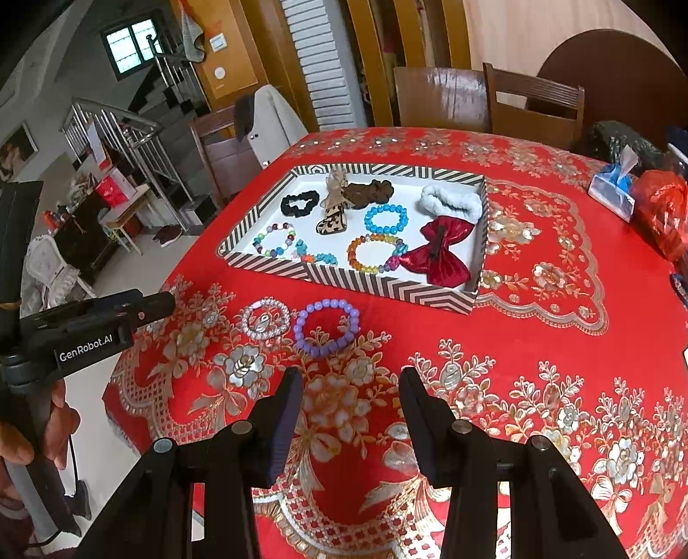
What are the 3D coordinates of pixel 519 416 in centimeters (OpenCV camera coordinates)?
(15.1, 11.3, 17.6)

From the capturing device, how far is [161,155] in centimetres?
169.6

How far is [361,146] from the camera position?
0.575 m

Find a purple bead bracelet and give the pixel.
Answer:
[328, 327]

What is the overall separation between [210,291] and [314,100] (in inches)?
43.26

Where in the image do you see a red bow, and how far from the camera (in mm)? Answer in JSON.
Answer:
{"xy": [437, 253], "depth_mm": 287}

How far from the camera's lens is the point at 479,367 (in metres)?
0.216

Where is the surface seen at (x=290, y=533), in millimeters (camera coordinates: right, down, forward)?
(-46, 207, 149)

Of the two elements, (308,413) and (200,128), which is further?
(200,128)

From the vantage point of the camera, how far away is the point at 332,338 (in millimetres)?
269

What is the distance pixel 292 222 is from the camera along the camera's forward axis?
0.412m

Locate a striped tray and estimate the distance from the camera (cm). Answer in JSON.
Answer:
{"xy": [388, 293], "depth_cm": 27.4}

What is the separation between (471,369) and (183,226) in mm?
2473

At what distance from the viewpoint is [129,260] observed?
2159mm

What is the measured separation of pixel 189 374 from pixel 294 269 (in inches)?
7.09

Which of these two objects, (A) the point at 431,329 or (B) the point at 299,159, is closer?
(A) the point at 431,329

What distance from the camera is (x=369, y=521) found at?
150mm

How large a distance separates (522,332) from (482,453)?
0.217 metres

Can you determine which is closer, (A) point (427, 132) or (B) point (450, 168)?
(B) point (450, 168)

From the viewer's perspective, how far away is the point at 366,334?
26.3 centimetres

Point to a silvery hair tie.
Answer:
(266, 322)
